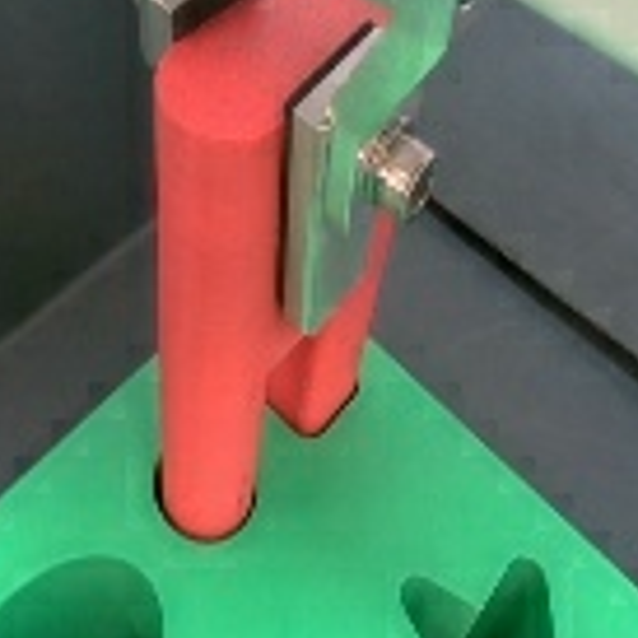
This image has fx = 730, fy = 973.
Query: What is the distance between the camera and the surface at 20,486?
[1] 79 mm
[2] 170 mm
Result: [2]
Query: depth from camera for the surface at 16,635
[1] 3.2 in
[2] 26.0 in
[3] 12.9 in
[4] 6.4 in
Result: [4]
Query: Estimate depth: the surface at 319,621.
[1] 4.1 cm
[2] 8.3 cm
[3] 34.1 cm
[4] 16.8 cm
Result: [4]
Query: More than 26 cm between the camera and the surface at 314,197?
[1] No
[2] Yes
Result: [1]
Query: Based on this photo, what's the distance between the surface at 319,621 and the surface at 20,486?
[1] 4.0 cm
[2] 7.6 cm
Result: [2]
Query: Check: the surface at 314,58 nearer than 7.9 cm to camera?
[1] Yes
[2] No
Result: [2]
